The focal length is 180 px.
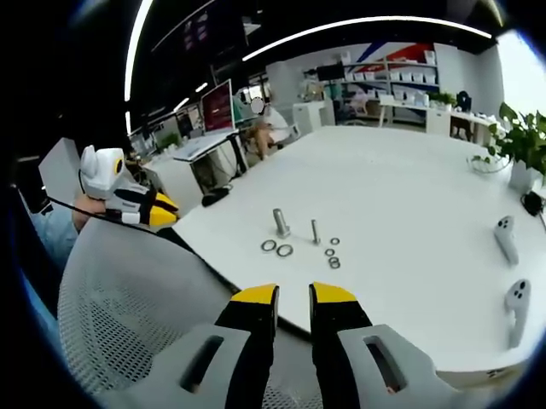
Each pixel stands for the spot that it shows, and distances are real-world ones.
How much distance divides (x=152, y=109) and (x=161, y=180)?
13.330 feet

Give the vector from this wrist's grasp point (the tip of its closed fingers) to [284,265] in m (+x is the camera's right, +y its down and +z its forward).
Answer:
(-0.012, 0.058, 0.201)

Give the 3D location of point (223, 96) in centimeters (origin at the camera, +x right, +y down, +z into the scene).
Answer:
(-30.0, -52.6, 72.1)

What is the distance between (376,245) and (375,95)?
6.187 meters

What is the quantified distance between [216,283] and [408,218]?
43.8 centimetres

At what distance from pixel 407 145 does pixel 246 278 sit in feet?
2.827

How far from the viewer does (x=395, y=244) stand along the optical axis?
0.976ft

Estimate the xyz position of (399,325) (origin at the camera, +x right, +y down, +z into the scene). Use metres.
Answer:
(0.164, 0.172, 0.176)

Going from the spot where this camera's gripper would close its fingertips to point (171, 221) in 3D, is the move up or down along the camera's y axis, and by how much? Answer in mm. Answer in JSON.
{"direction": "up", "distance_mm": 29}

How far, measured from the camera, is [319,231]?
0.383m

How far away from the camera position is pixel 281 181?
0.620 metres

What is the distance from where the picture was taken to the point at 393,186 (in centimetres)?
45.1

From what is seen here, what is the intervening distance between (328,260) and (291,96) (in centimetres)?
576.5

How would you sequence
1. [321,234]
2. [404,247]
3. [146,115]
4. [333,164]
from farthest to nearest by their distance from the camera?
1. [146,115]
2. [333,164]
3. [321,234]
4. [404,247]

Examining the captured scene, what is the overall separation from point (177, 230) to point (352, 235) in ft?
1.719

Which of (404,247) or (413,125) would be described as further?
(413,125)

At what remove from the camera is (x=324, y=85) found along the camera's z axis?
3948mm

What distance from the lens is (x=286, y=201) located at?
20.03 inches

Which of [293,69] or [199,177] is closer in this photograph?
[199,177]

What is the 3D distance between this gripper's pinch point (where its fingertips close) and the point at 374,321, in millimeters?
177

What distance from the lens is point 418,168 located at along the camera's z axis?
0.500m

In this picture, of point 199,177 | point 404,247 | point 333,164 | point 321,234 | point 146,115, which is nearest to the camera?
point 404,247

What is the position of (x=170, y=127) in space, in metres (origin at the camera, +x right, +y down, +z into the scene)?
(-3.483, -2.368, 4.285)

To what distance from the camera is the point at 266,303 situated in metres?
0.082

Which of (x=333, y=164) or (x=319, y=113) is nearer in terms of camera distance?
(x=333, y=164)

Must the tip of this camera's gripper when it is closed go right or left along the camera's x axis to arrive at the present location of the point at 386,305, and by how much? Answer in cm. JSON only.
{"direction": "right", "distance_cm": 14.3}

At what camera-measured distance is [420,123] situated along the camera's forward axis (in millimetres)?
3673
